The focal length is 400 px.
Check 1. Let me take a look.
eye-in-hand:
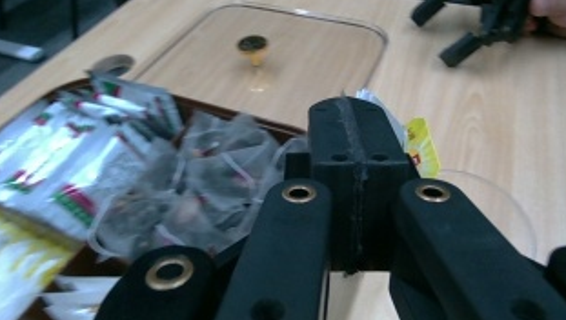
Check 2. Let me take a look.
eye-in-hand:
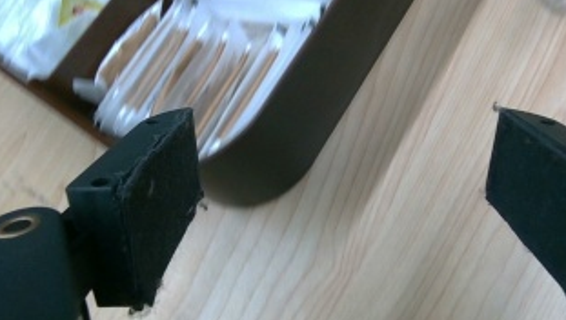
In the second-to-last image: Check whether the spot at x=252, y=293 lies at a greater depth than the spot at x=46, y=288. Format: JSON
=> {"estimate": false}
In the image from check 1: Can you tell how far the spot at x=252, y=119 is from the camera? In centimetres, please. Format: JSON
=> {"estimate_cm": 27.7}
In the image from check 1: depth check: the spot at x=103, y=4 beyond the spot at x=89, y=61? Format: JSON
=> {"estimate": true}
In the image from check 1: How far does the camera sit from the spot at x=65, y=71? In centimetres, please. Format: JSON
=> {"estimate_cm": 47.7}
